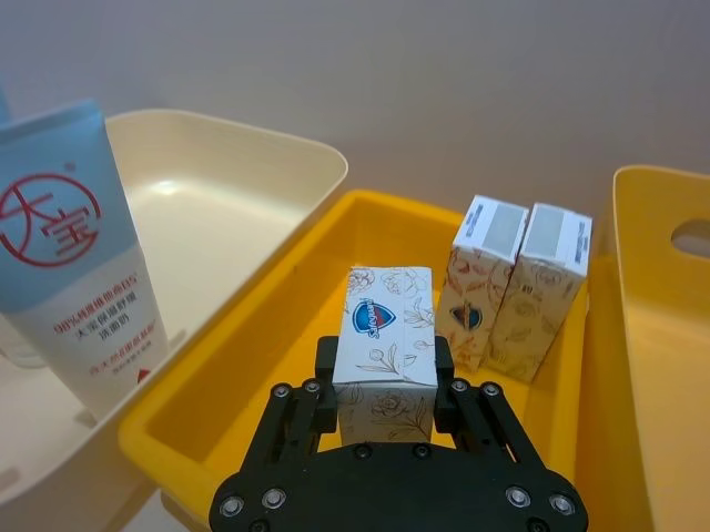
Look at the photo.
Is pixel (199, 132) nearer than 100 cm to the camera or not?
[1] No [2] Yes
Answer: 2
